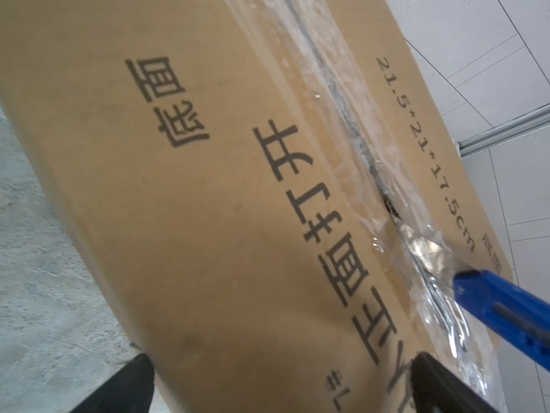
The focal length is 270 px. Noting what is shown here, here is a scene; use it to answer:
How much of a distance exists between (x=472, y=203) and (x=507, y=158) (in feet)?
2.236

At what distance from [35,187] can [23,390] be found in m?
0.130

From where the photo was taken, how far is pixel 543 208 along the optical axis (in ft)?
1.903

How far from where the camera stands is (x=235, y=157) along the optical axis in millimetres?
80

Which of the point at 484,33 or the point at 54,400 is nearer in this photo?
the point at 54,400

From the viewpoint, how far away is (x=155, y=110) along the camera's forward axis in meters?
0.074

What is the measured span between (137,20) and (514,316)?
0.158 m

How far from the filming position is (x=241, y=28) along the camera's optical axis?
9.9cm

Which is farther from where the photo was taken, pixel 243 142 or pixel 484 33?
pixel 484 33

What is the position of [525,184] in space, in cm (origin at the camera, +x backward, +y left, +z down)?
(-61.7, -59.6, -4.9)

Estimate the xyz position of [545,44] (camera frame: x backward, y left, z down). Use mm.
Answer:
(-478, -491, -274)

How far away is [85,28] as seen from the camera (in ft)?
0.240

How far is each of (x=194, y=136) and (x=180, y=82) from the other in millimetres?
17

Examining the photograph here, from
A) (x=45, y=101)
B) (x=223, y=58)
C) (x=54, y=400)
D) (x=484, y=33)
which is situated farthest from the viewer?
(x=484, y=33)

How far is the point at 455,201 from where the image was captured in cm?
15.6

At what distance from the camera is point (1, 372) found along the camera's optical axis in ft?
0.566

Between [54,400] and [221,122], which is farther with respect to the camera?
[54,400]

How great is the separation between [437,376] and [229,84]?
0.345 ft

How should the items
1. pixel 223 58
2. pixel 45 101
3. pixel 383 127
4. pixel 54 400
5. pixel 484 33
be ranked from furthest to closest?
pixel 484 33 > pixel 54 400 > pixel 383 127 > pixel 223 58 > pixel 45 101

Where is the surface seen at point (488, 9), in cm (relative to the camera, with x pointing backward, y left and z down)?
(-43.7, -35.1, -30.2)

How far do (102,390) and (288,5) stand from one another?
0.147m

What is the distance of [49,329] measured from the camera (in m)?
0.190

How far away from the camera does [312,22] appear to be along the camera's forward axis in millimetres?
123
